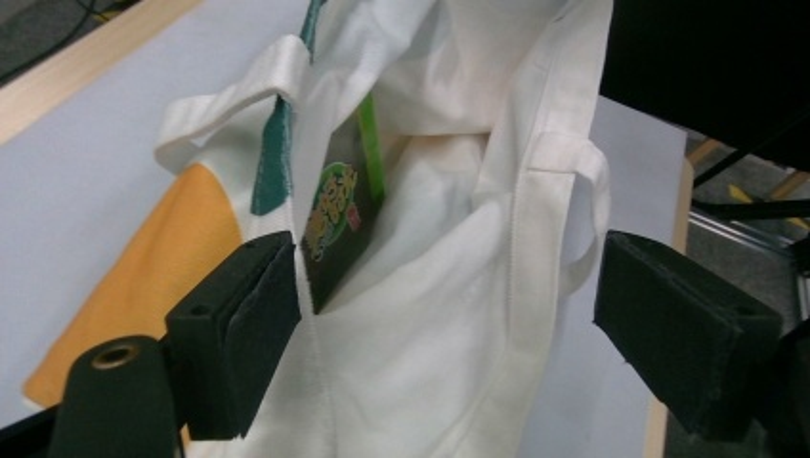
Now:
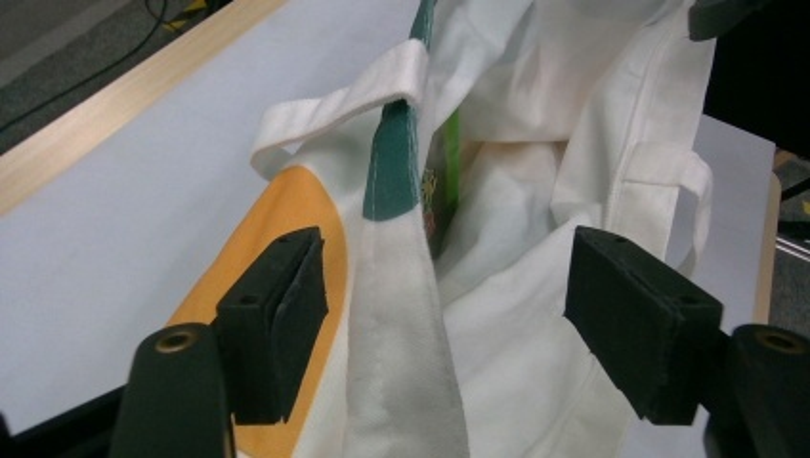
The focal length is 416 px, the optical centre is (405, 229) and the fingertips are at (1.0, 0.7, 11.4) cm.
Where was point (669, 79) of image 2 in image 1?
[570, 71]
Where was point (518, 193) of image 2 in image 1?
[438, 185]
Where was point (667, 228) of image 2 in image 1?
[564, 212]
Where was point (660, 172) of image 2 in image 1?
[559, 160]
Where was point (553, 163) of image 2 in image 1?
[477, 154]
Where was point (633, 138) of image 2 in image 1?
[537, 128]
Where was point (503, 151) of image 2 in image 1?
[429, 144]
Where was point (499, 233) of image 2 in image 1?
[415, 224]
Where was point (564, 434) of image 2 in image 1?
[479, 414]
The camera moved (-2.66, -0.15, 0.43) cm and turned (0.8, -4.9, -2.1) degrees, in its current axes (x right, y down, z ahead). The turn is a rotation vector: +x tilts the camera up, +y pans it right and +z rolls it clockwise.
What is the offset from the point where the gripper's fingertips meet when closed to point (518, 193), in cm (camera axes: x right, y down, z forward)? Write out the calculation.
Same point in image 1: (438, 185)
Lens distortion: small
With the camera's turn undone = (438, 185) rotated by (-0.8, 4.9, 2.1) degrees = (476, 192)
Parallax in x = 476 − 518 = -42 px
Pixels from centre = 476 − 405 = 71 px
Depth = (focal length × move right − pixels from centre × move ahead) ÷ parallax = (416 × (-2.66) − 71 × 0.43) ÷ (-42) = (-1106.56 − 30.53) ÷ (-42) = -1137.09 ÷ (-42) = 27.1 cm
Right of the camera = (x − centre x) × depth ÷ focal length = (518 − 405) × 27.1 ÷ 416 = 7.4 cm
Down from the camera = (y − centre y) × depth ÷ focal length = (193 − 229) × 27.1 ÷ 416 = -2.3 cm
Offset = (right, down, depth) − fingertips = (7.4, -2.3, 27.1) − (1.0, 0.7, 11.4) = (6.4, -3.0, 15.7) cm
Between the fingers? no
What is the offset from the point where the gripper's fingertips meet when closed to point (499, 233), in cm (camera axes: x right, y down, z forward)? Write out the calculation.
Same point in image 1: (415, 224)
Lens distortion: small
With the camera's turn undone = (415, 224) rotated by (-0.8, 4.9, 2.1) degrees = (451, 231)
Parallax in x = 451 − 499 = -48 px
Pixels from centre = 451 − 405 = 46 px
Depth = (focal length × move right − pixels from centre × move ahead) ÷ parallax = (416 × (-2.66) − 46 × 0.43) ÷ (-48) = (-1106.56 − 19.78) ÷ (-48) = -1126.34 ÷ (-48) = 23.5 cm
Right of the camera = (x − centre x) × depth ÷ focal length = (499 − 405) × 23.5 ÷ 416 = 5.3 cm
Down from the camera = (y − centre y) × depth ÷ focal length = (233 − 229) × 23.5 ÷ 416 = 0.2 cm
Offset = (right, down, depth) − fingertips = (5.3, 0.2, 23.5) − (1.0, 0.7, 11.4) = (4.3, -0.5, 12.1) cm
Between the fingers? no
